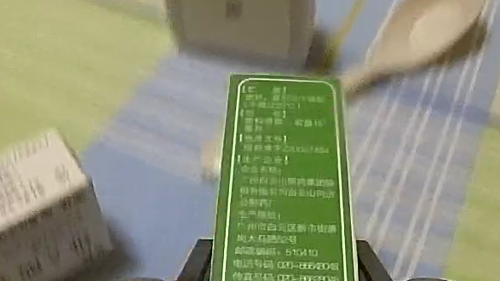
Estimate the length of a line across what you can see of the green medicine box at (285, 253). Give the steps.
True span ≈ 2.6 cm
Edges: (213, 253), (355, 253)
Span in the image = 355 - 213 = 142 px
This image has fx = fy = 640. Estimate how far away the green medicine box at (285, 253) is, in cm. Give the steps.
Depth = focal length × true span / span in the image = 640 × 2.6 / 142 = 11.7 cm
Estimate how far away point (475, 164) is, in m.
0.244
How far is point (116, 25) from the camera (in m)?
0.294
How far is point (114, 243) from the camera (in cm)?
21.7
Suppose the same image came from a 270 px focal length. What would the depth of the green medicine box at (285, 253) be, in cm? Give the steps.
Depth = focal length × true span / span in the image = 270 × 2.6 / 142 = 4.9 cm
